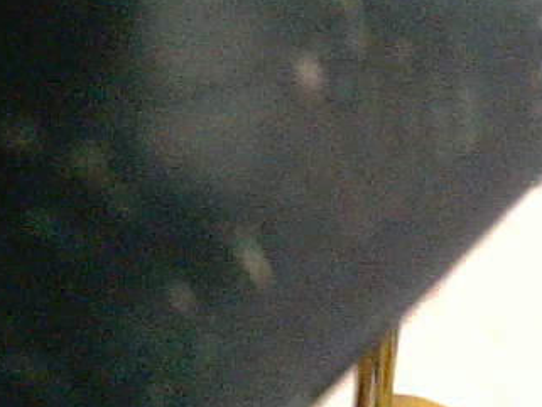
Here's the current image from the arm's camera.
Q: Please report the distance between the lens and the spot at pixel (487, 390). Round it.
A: It's 0.21 meters away.
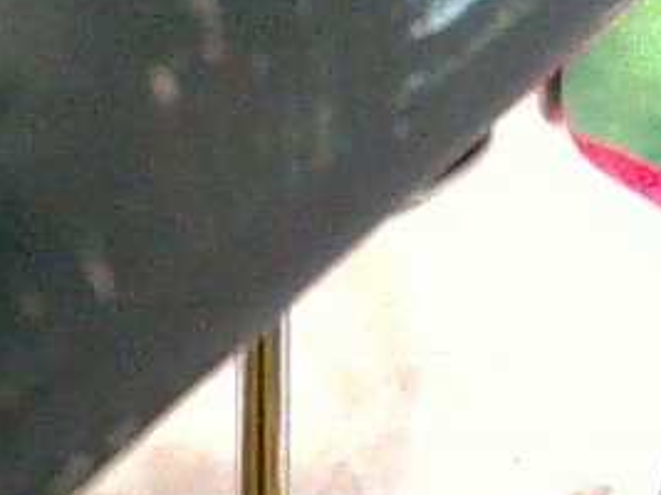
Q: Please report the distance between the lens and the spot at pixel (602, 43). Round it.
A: It's 0.27 meters away.
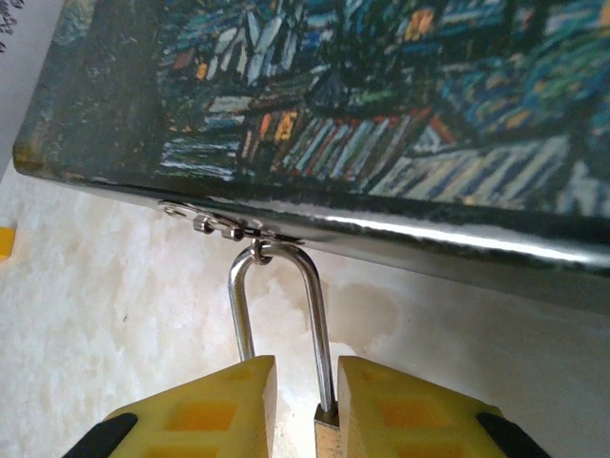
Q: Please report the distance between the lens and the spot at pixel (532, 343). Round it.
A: It's 0.10 meters away.
